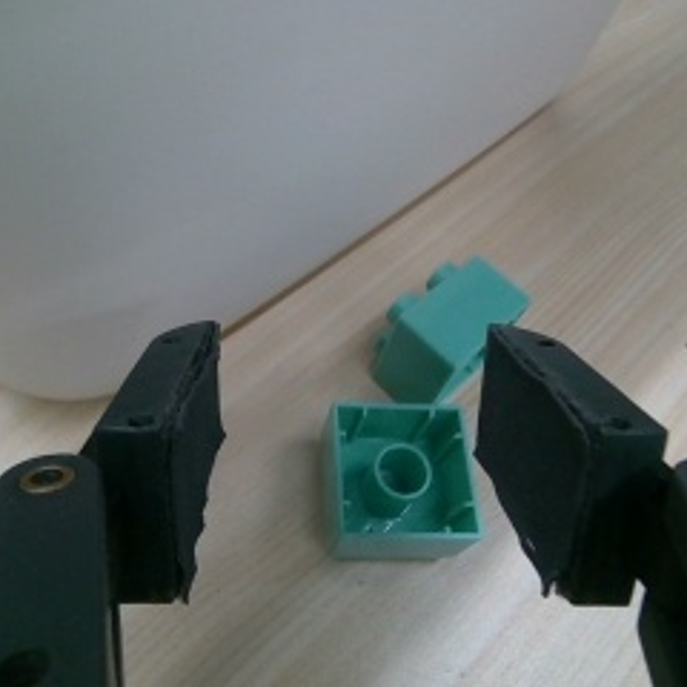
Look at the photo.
The teal block @ [399, 479] is approximately 3.3 centimeters in width.
